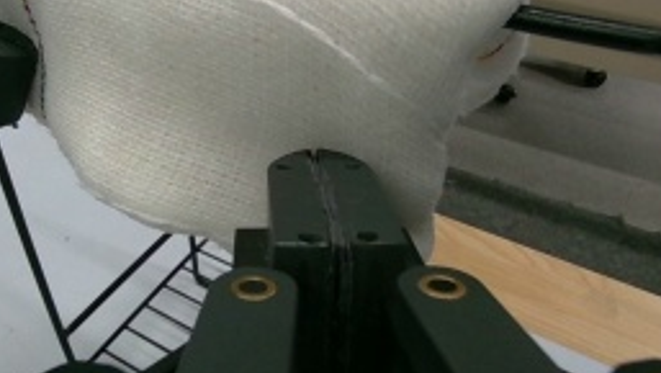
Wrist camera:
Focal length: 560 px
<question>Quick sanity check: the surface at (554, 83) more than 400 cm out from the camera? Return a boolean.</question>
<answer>false</answer>
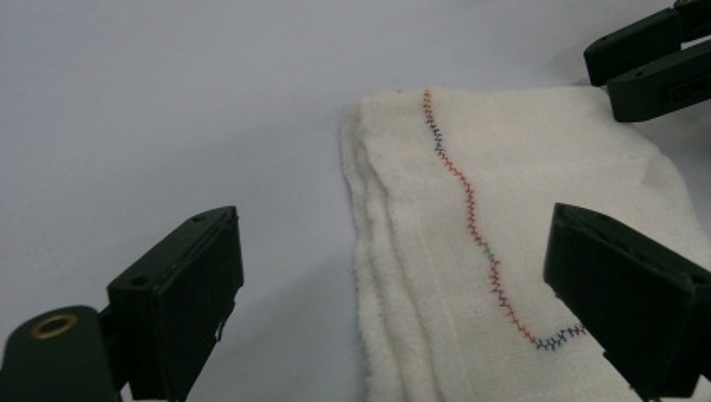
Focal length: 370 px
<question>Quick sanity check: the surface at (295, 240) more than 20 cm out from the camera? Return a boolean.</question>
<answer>false</answer>
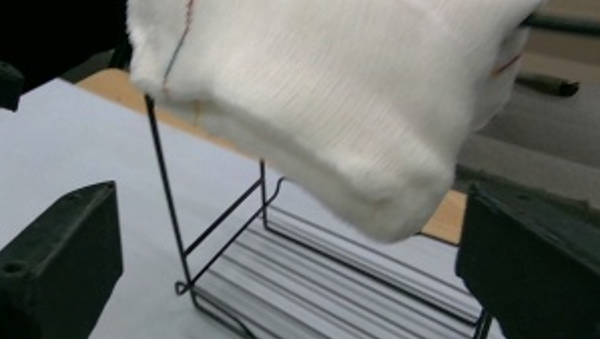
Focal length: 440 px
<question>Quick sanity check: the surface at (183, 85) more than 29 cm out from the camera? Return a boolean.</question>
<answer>false</answer>
